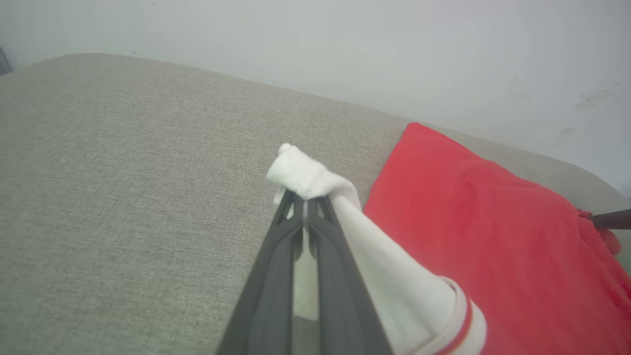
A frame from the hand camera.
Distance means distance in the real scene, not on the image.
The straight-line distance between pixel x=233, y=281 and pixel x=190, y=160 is 11.8 cm.
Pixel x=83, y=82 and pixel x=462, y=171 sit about 45.7 cm from each other.
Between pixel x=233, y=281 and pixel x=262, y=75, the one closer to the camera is pixel x=233, y=281.
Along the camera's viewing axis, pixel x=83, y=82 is 27.7 cm out.
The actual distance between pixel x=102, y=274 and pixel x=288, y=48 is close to 50.1 cm.
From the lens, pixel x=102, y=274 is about 13.9 cm away.
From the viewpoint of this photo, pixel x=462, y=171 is 26.3 cm away.
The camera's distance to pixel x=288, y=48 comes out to 51.3 cm.
